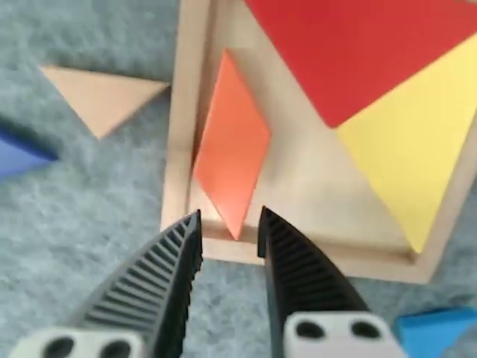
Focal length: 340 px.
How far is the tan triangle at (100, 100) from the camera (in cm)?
13.0
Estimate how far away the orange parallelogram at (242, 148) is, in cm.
13.4
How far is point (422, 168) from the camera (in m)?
0.138
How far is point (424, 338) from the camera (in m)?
0.165
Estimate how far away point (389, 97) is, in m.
0.128
